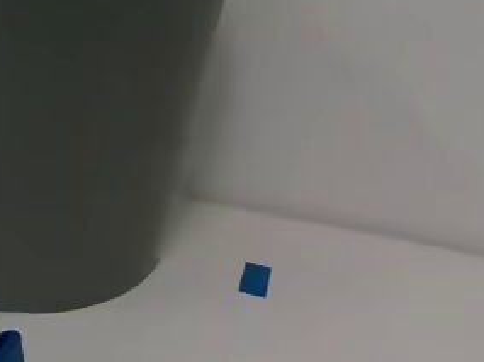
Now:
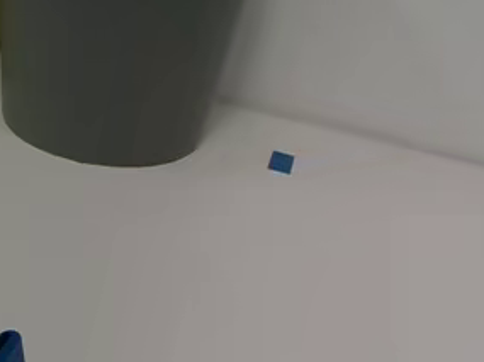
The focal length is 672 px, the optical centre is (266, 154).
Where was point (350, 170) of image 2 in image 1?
[339, 281]
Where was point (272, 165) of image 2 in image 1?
[245, 283]
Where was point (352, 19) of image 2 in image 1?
[332, 96]
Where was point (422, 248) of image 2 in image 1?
out of view
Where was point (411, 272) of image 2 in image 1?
out of view
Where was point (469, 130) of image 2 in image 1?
[475, 214]
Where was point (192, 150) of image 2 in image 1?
[146, 274]
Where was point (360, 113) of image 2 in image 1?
[348, 200]
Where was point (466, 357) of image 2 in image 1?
out of view
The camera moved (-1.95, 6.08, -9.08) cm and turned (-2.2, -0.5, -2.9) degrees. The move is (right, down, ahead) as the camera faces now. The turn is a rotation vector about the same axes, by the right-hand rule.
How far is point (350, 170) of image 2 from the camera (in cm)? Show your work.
Same point in image 1: (339, 281)
Lens distortion: small
Without the rotation = (339, 281) rotated by (2.2, 0.5, 2.9) degrees = (339, 258)
Disparity in y = 258 - 170 = 88 px
Pixels from centre = 258 - 154 = 104 px
Depth = (focal length * move down - pixels from centre * move ahead) / disparity = (672 * 6.08 - 104 * (-9.08)) / 88 = (4085.76 - (-944.32)) / 88 = 5030.08 / 88 = 57.2 cm
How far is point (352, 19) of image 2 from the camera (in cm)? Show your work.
Same point in image 1: (332, 96)
Lens distortion: small
Without the rotation = (332, 96) rotated by (2.2, 0.5, 2.9) degrees = (342, 73)
Disparity in y = 73 - 19 = 54 px
Pixels from centre = 73 - 154 = -81 px
Depth = (focal length * move down - pixels from centre * move ahead) / disparity = (672 * 6.08 - (-81) * (-9.08)) / 54 = (4085.76 - 735.48) / 54 = 3350.28 / 54 = 62.0 cm
